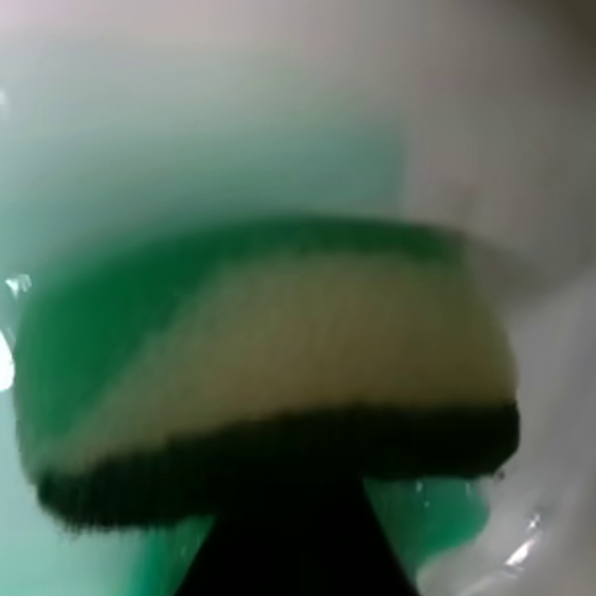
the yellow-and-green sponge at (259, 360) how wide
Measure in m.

around 0.030 metres

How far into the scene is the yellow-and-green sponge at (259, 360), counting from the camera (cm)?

around 7.3 centimetres

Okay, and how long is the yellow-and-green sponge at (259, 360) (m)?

around 0.062 metres

